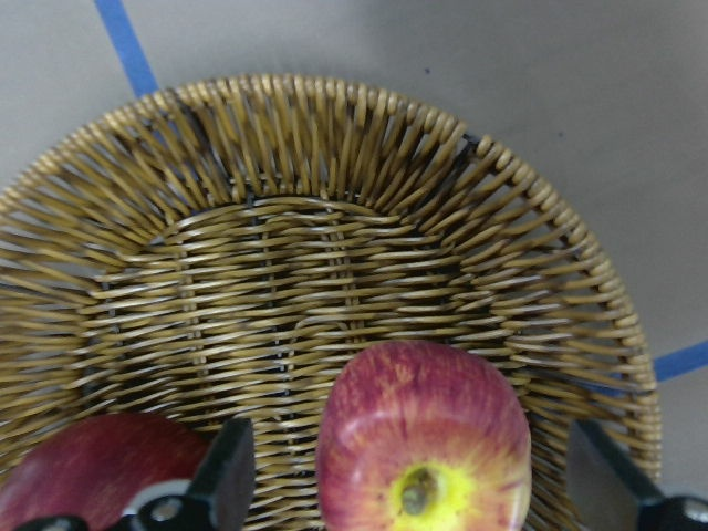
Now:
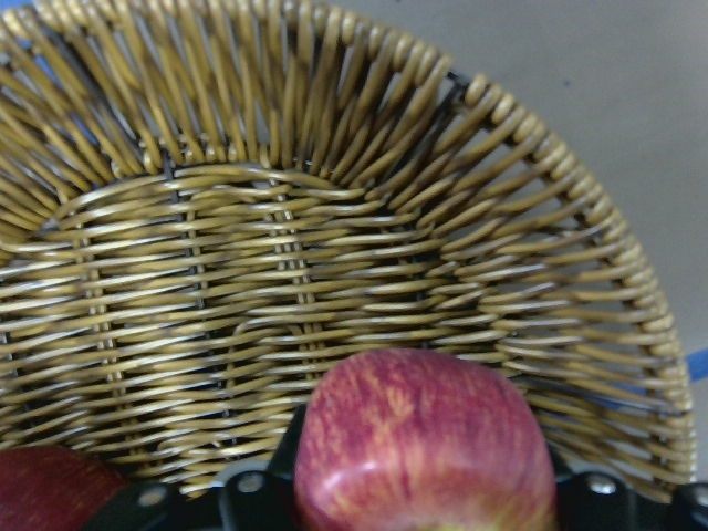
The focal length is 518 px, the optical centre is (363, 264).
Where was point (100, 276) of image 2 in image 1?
[193, 281]
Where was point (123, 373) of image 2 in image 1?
[206, 358]
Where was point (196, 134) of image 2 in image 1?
[273, 174]
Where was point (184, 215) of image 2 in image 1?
[260, 234]
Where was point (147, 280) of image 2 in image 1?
[229, 285]
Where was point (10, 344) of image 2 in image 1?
[121, 333]
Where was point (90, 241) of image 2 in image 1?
[187, 254]
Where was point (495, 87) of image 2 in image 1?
[497, 144]
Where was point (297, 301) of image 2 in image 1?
[345, 303]
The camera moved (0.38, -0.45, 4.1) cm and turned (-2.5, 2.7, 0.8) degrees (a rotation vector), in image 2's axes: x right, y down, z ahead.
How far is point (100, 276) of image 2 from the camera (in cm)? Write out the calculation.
Match in image 1: (193, 281)
Lens distortion: small
Without the rotation = (193, 281) rotated by (2.5, -2.7, -0.8) degrees = (166, 261)
Disparity in x = 166 - 100 = 66 px
Pixels from centre = 166 - 363 = -197 px
Depth = (focal length × move right - pixels from centre × move ahead) / disparity = (518 × 0.38 - (-197) × 4.1) / 66 = (196.84 - (-807.7)) / 66 = 1004.54 / 66 = 15.2 cm
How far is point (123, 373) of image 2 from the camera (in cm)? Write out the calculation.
Match in image 1: (206, 358)
Lens distortion: small
Without the rotation = (206, 358) rotated by (2.5, -2.7, -0.8) degrees = (181, 338)
Disparity in x = 181 - 123 = 58 px
Pixels from centre = 181 - 363 = -182 px
Depth = (focal length × move right - pixels from centre × move ahead) / disparity = (518 × 0.38 - (-182) × 4.1) / 58 = (196.84 - (-746.2)) / 58 = 943.04 / 58 = 16.3 cm
